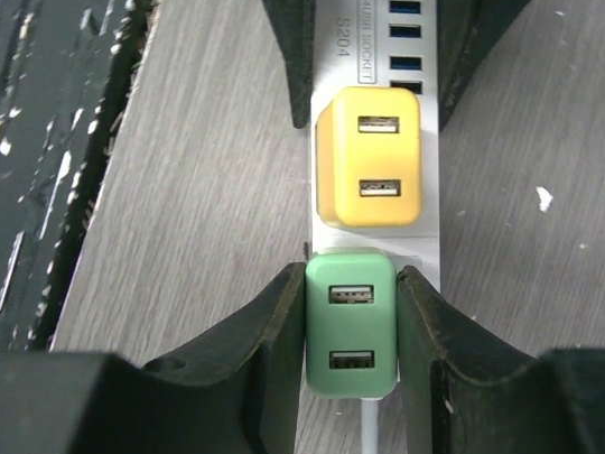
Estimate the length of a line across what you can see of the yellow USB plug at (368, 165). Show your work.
Actual size: about 3.9 cm
Edges: (368, 87), (368, 227)
Size in pixels = 227 - 87 = 140 px
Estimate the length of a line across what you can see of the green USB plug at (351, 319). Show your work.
Actual size: about 4.0 cm
Edges: (351, 249), (351, 397)
Size in pixels = 397 - 249 = 148 px
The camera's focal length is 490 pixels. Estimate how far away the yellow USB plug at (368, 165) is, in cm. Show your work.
Distance = focal length * actual size / size in pixels = 490 * 3.9 / 140 = 13.7 cm
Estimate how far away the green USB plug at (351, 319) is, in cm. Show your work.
Distance = focal length * actual size / size in pixels = 490 * 4.0 / 148 = 13.2 cm
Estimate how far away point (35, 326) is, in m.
0.22
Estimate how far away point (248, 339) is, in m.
0.09
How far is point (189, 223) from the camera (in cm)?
21.7
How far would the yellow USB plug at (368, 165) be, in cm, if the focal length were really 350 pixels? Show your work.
Distance = focal length * actual size / size in pixels = 350 * 3.9 / 140 = 9.8 cm
